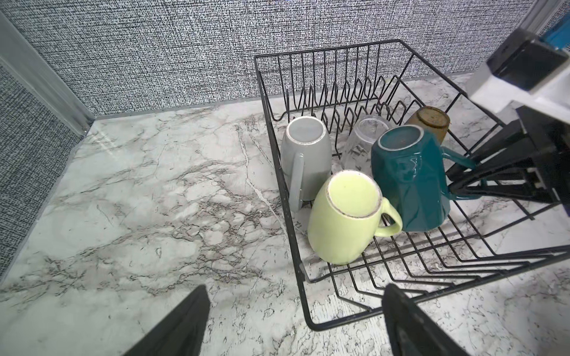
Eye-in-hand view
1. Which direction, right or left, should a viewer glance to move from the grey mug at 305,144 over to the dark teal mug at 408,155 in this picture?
right
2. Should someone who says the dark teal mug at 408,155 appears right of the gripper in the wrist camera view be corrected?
no
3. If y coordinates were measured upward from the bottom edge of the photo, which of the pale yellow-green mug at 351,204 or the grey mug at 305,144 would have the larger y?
the grey mug
